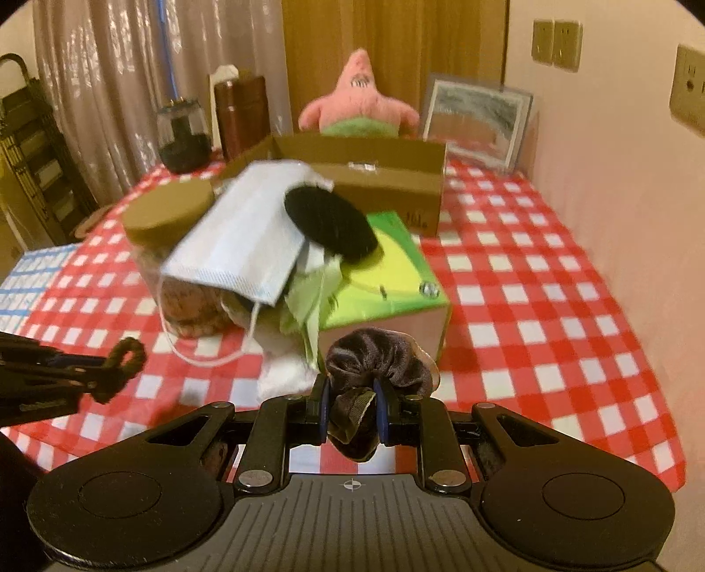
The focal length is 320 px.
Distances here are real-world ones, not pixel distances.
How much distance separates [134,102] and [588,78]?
1962mm

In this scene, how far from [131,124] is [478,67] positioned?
5.885 feet

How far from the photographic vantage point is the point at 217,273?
202 mm

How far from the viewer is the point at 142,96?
48.17 inches

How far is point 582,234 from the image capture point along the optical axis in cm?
39.8

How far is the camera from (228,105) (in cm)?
53.1

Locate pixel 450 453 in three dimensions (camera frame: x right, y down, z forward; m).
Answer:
(0.022, 0.033, 0.065)

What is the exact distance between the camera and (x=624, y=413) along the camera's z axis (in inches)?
8.54

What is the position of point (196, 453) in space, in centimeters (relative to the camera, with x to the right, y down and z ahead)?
(-3.4, 3.3, 6.1)

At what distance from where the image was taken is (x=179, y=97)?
128.1 cm

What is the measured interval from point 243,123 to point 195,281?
20.21 inches

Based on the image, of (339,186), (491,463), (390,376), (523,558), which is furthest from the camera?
(339,186)

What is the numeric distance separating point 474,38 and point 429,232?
0.543 m

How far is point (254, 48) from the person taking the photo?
1.162 meters

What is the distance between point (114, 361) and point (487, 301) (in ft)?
1.145

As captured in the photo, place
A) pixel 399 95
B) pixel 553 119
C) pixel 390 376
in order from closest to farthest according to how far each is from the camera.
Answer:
pixel 390 376 → pixel 553 119 → pixel 399 95

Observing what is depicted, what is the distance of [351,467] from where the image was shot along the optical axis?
0.217 meters

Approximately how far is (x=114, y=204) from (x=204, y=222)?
2.181m

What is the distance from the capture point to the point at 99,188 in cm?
164.9

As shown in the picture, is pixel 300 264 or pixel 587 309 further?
pixel 587 309

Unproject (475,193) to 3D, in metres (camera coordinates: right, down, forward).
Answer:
(0.206, -0.186, 0.501)

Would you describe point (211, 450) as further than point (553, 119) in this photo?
No
